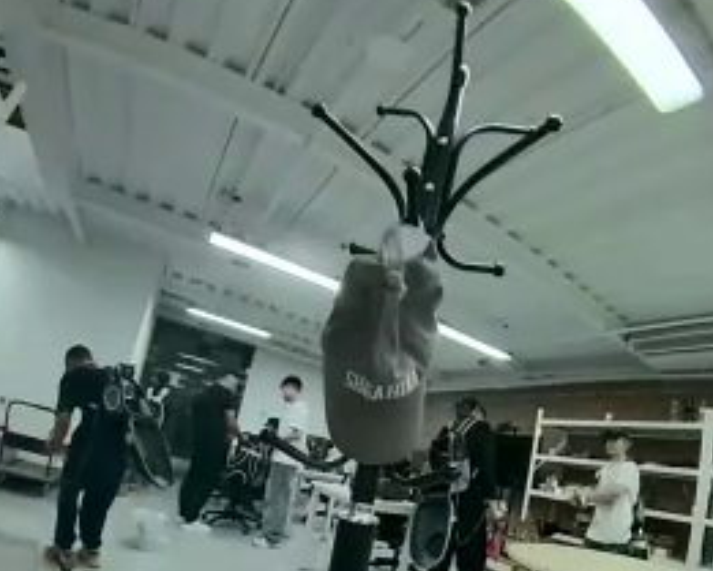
Between the surface at <687, 430> and the surface at <157, 277>, the one that lies farther from the camera is the surface at <157, 277>.
Depth comparison of the surface at <304, 310> and the surface at <247, 517>: the farther is the surface at <304, 310>.
Checking the surface at <629, 241> against the surface at <498, 370>, the one with less depth is the surface at <629, 241>.
